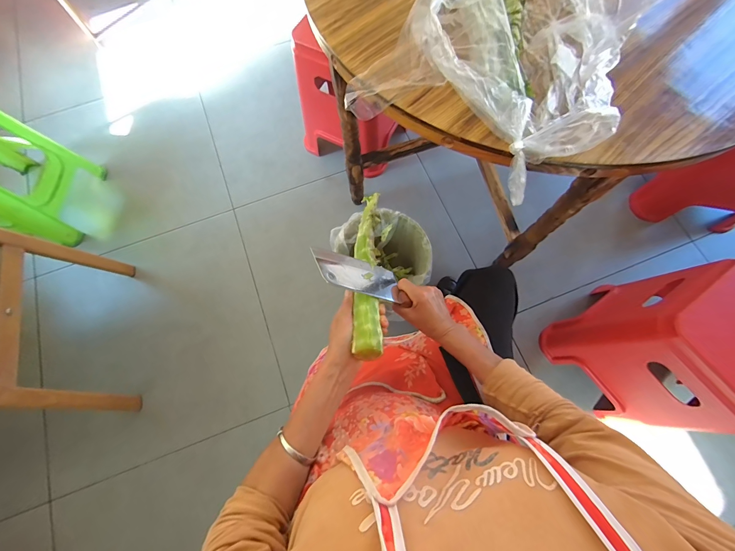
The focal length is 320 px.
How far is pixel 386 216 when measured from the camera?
3.160ft

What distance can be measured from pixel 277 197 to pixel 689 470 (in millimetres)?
1702

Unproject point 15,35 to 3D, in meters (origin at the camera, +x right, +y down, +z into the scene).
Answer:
(-1.857, -1.267, 1.676)

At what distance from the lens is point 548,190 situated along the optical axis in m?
1.06

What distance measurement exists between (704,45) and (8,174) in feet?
7.27

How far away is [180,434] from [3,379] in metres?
0.50

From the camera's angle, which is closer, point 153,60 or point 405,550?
point 405,550

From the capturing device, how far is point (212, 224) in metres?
1.28

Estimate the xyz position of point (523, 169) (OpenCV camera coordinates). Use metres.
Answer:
(0.231, -0.157, 0.471)

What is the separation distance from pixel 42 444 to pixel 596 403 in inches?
71.73

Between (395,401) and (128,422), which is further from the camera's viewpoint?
(128,422)

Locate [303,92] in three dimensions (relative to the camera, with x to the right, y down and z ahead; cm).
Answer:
(-22.2, -63.9, 110.8)

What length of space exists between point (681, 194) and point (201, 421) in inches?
73.27

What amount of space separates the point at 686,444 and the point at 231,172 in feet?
6.17

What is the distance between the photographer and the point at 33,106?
60.28 inches

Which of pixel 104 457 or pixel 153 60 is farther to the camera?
pixel 153 60

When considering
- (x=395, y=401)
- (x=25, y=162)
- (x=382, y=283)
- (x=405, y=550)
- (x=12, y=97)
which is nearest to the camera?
(x=405, y=550)

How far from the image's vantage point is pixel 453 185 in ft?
4.32

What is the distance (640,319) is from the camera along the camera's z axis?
2.593 feet

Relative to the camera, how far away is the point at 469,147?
21.04 inches

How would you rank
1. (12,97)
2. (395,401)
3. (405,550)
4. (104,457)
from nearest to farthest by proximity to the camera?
(405,550) < (395,401) < (104,457) < (12,97)

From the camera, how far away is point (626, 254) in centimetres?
128.5

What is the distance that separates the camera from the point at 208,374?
3.698 feet
